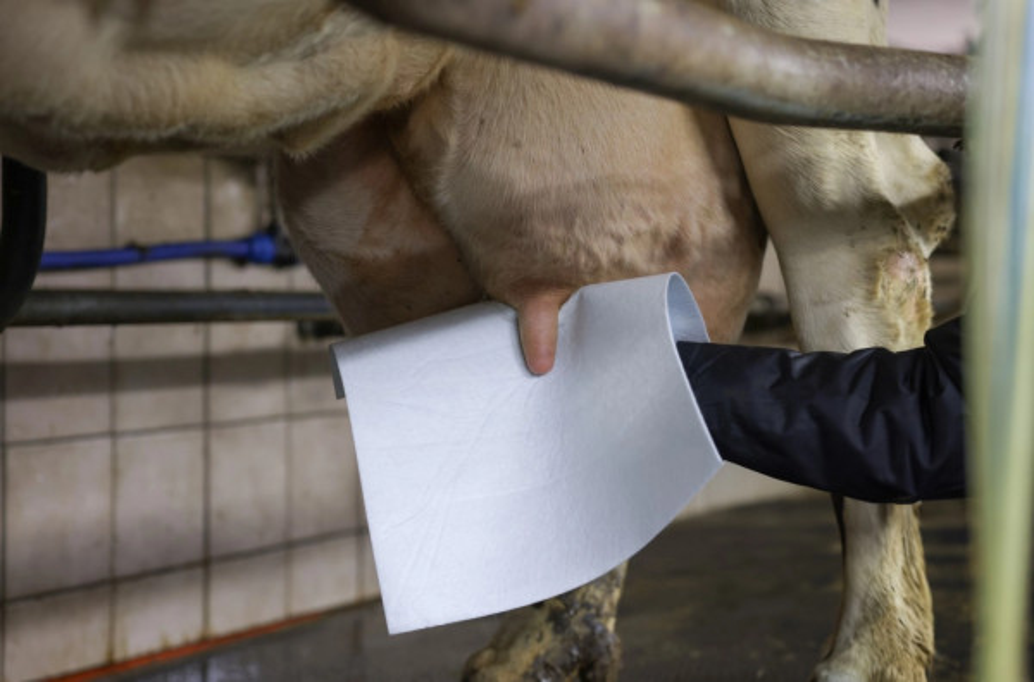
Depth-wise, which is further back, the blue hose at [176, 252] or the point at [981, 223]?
The blue hose at [176, 252]
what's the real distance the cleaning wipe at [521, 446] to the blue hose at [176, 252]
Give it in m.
1.034m
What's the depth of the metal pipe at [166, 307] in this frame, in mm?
1921mm
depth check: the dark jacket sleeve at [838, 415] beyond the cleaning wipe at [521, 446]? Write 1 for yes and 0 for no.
0
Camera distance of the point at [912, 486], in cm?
121.8cm
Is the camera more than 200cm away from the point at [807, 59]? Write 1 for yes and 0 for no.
0
